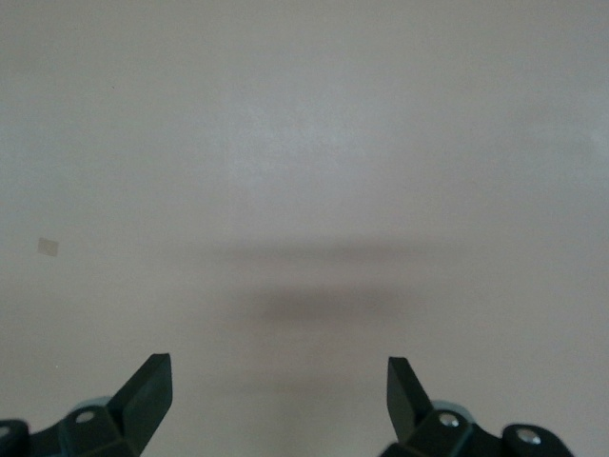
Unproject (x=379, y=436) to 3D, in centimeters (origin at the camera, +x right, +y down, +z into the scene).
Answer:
(11.7, 33.6, 59.4)

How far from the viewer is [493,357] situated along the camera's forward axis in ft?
1.908

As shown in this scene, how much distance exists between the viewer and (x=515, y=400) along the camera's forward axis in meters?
0.589

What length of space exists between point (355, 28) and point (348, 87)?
0.083 meters

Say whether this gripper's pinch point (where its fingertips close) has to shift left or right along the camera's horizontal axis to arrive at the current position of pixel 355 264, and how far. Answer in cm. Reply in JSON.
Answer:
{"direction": "right", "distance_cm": 8.5}

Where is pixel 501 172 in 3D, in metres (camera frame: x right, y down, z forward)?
(0.294, -0.086, 0.551)

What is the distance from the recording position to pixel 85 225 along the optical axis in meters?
0.556

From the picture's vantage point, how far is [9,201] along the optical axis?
551 mm

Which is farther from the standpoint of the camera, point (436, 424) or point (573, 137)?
point (573, 137)

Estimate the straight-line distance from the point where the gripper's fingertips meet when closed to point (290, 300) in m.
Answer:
0.408

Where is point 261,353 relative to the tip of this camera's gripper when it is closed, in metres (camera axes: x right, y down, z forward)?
(-0.061, 0.135, 0.415)

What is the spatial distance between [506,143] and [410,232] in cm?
19.5

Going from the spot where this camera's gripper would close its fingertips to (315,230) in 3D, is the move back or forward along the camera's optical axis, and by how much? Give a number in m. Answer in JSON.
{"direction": "forward", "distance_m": 0.394}

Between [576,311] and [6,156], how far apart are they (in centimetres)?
90.5

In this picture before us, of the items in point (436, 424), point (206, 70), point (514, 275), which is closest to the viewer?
point (436, 424)

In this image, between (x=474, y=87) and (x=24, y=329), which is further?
(x=24, y=329)

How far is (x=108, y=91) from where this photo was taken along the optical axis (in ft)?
1.755

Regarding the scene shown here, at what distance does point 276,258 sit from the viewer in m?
0.562

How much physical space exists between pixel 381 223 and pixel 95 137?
44.4 cm

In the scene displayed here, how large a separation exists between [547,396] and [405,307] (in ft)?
0.915

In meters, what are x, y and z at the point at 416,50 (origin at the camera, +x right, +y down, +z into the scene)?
(0.159, -0.260, 0.531)

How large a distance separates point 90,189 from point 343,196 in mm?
381

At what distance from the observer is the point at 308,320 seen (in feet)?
1.879

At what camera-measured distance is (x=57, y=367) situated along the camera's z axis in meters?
0.580

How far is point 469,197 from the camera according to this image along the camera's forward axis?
555 mm

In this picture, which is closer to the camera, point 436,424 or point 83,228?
point 436,424

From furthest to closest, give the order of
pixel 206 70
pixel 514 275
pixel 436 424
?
pixel 514 275, pixel 206 70, pixel 436 424
